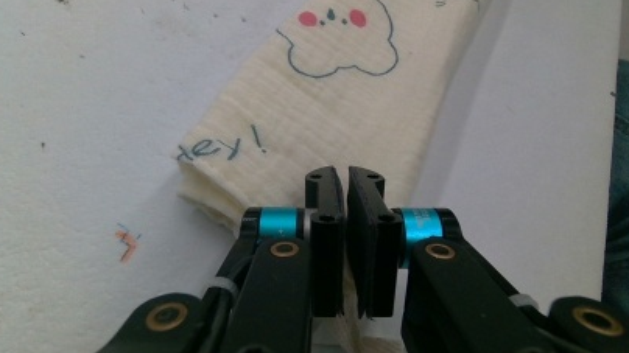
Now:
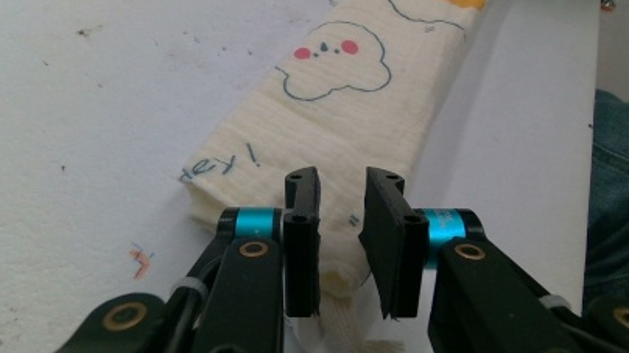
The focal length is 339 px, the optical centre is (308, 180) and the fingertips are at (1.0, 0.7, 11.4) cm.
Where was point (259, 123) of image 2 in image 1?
[263, 100]
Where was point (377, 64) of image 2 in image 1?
[385, 43]
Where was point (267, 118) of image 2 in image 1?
[271, 95]
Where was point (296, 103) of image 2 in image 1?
[302, 78]
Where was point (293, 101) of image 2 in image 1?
[298, 76]
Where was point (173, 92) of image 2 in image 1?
[161, 63]
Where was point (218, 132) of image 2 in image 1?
[219, 107]
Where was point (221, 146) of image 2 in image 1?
[225, 126]
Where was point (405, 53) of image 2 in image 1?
[414, 33]
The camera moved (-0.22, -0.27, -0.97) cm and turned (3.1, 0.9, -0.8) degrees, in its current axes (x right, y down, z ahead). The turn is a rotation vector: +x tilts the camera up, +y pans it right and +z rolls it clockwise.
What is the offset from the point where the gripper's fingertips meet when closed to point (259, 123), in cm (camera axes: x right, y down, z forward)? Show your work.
Match in image 1: (263, 100)
Lens distortion: small
Without the rotation = (263, 100) rotated by (-3.1, -0.9, 0.8) degrees = (259, 118)
Disparity in y = 118 − 123 = -5 px, too small to triangulate
Depth by eye ≈ 12.4 cm
Right of the camera = (x − centre x) × depth ÷ focal length = (259 − 308) × 12.4 ÷ 339 = -1.8 cm
Down from the camera = (y − centre y) × depth ÷ focal length = (123 − 180) × 12.4 ÷ 339 = -2.1 cm
Offset = (right, down, depth) − fingertips = (-1.8, -2.1, 12.4) − (1.0, 0.7, 11.4) = (-2.8, -2.8, 1.0) cm
Between the fingers? no
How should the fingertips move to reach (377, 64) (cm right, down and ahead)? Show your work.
Match in image 1: (385, 43)
Lens distortion: small
Without the rotation = (385, 43) rotated by (-3.1, -0.9, 0.8) degrees = (380, 65)
Disparity in x = 380 − 377 = 3 px, too small to triangulate
Depth by eye ≈ 15.7 cm
Right of the camera = (x − centre x) × depth ÷ focal length = (377 − 308) × 15.7 ÷ 339 = 3.2 cm
Down from the camera = (y − centre y) × depth ÷ focal length = (64 − 180) × 15.7 ÷ 339 = -5.4 cm
Offset = (right, down, depth) − fingertips = (3.2, -5.4, 15.7) − (1.0, 0.7, 11.4) = (2.2, -6.1, 4.3) cm
Between the fingers? no
